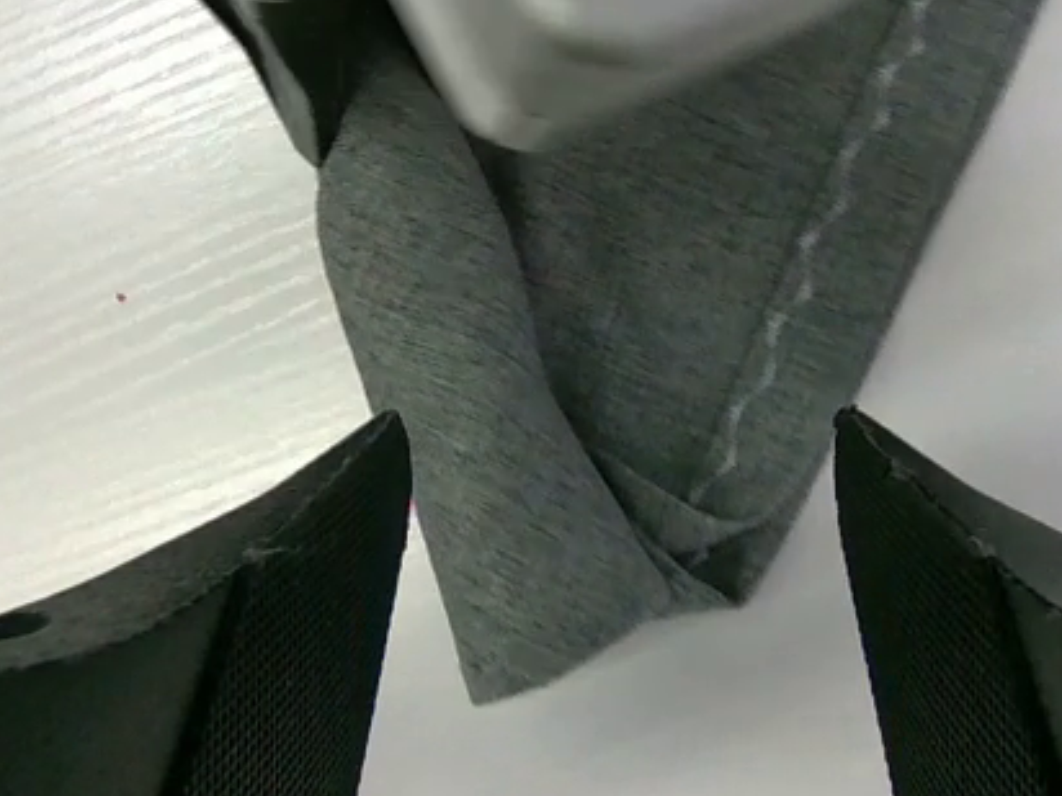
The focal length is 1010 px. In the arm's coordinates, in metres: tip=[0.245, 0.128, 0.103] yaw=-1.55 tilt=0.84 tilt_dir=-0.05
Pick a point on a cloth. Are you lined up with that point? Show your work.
Cloth: pixel (619, 328)
Where the gripper would land if lowered straight down: (591, 382)
Error right in the image ≈ 0.006 m
Error up in the image ≈ 0.013 m
Image right, in the arm's axes = (cos(yaw), sin(yaw)) = (cos(-1.55), sin(-1.55)) = (0.021, -1.000)
Image up, in the arm's axes = (-sin(yaw), cos(yaw)) = (1.000, 0.021)
Move = error right × image right + error up × image up = 0.006 × (0.021, -1.000) + 0.013 × (1.000, 0.021) = (0.013, -0.006) m
New position = tip + move = (0.245, 0.128) + (0.013, -0.006) = (0.258, 0.122) m
Length of the move = √(0.013² + (-0.006)²) = 0.014 m
Lined up (within 0.02 m)? 0.014 < 0.02, so yes
